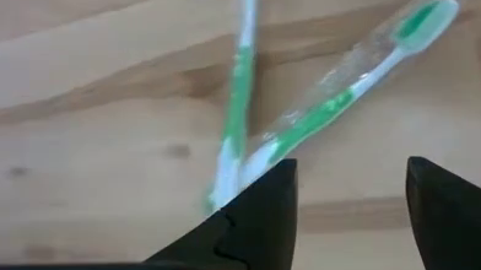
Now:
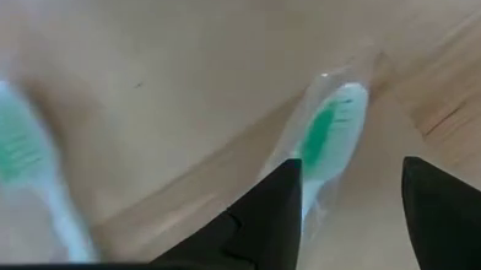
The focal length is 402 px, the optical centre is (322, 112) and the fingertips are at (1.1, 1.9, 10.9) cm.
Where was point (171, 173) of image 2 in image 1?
[318, 13]
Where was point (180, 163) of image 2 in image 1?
[326, 9]
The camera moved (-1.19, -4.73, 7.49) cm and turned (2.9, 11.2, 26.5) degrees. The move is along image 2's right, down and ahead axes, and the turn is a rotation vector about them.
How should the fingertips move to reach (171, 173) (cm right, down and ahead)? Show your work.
Match in image 1: (318, 13)
Lens distortion: small
With the camera's turn undone = (318, 13) rotated by (-2.9, -11.2, -26.5) degrees = (201, 61)
Disparity in y = 61 - 173 = -112 px
Pixels from centre = 61 - 112 = -51 px
Depth = (focal length × move down - pixels from centre × move ahead) / disparity = (402 × (-4.73) - (-51) × 7.49) / (-112) = (-1901.46 - (-381.99)) / (-112) = -1519.47 / (-112) = 13.6 cm
Right of the camera = (x - centre x) × depth / focal length = (171 - 322) × 13.6 / 402 = -5.1 cm
Down from the camera = (y - centre y) × depth / focal length = (173 - 112) × 13.6 / 402 = 2.1 cm
Offset = (right, down, depth) - fingertips = (-5.1, 2.1, 13.6) - (1.1, 1.9, 10.9) = (-6.2, 0.2, 2.7) cm
Would the fingertips close on that exact spot? no
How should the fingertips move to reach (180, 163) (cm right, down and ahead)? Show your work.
Match in image 1: (326, 9)
Lens distortion: small
With the camera's turn undone = (326, 9) rotated by (-2.9, -11.2, -26.5) degrees = (207, 54)
Disparity in y = 54 - 163 = -109 px
Pixels from centre = 54 - 112 = -58 px
Depth = (focal length × move down - pixels from centre × move ahead) / disparity = (402 × (-4.73) - (-58) × 7.49) / (-109) = (-1901.46 - (-434.42)) / (-109) = -1467.04 / (-109) = 13.5 cm
Right of the camera = (x - centre x) × depth / focal length = (180 - 322) × 13.5 / 402 = -4.8 cm
Down from the camera = (y - centre y) × depth / focal length = (163 - 112) × 13.5 / 402 = 1.7 cm
Offset = (right, down, depth) - fingertips = (-4.8, 1.7, 13.5) - (1.1, 1.9, 10.9) = (-5.9, -0.2, 2.6) cm
Would the fingertips close on that exact spot? no
